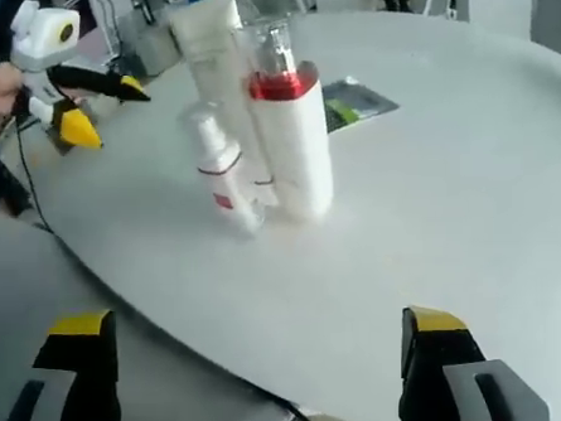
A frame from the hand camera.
Query: Nearer to camera: pixel (x=159, y=372), or pixel (x=144, y=293)?
Result: pixel (x=159, y=372)
Query: How far is pixel (x=144, y=293) from pixel (x=446, y=33) in millimeters? Just the number.
Result: 926
Query: Measure the straight-line distance from pixel (x=159, y=372) to pixel (x=388, y=378). Give it in millimeters. Just the number.
Result: 173
Query: please estimate depth for pixel (x=396, y=154)
Give it in millimeters. Just the number.
Result: 267
Query: Which of the two, pixel (x=58, y=34) or pixel (x=446, y=33), is further from the camera?
Result: pixel (x=446, y=33)
